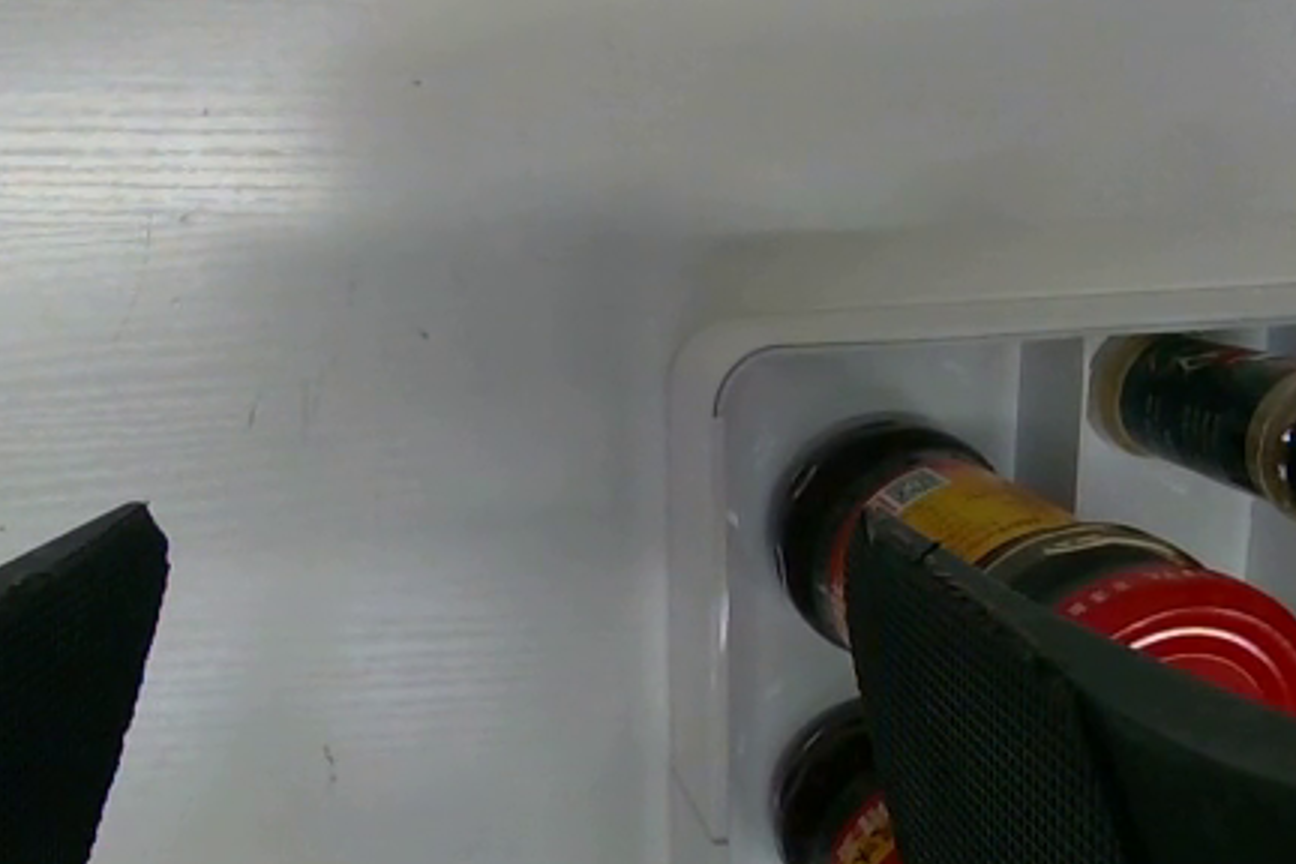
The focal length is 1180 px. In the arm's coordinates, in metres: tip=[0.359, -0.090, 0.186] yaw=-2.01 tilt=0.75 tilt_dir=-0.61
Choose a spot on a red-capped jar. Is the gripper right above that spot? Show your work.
Red-capped jar: at (1120, 583)
Spot straight below the gripper: (422, 359)
Error right in the picture ≈ 0.117 m
Error up in the picture ≈ -0.026 m
Picture right, in the arm's axes = (cos(yaw), sin(yaw)) = (cos(-2.01), sin(-2.01)) = (-0.425, -0.905)
Picture up, in the arm's axes = (-sin(yaw), cos(yaw)) = (0.905, -0.425)
Move = error right · picture right + error up · picture up = 0.117 · (-0.425, -0.905) + (-0.026) · (0.905, -0.425) = (-0.073, -0.095) m
New position = tip + move = (0.359, -0.090) + (-0.073, -0.095) = (0.286, -0.185) m
Length of the move = √((-0.073)² + (-0.095)²) = 0.120 m
Lined up (within 0.02 m)? 0.120 ≥ 0.02, so no
